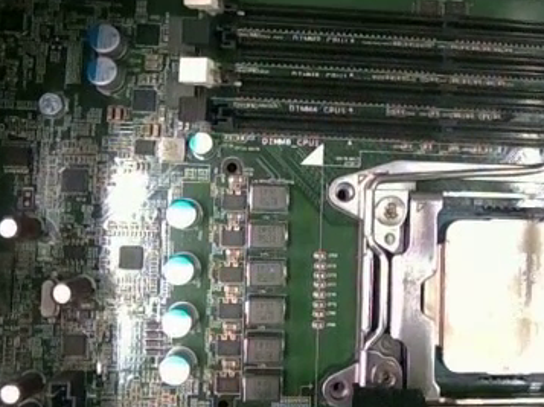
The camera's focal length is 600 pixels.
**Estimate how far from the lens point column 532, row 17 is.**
17.3 centimetres

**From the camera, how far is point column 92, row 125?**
17.8 centimetres

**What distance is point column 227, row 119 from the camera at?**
16.3 centimetres

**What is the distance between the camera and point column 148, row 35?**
17.7 centimetres

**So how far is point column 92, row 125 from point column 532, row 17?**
13.4 centimetres

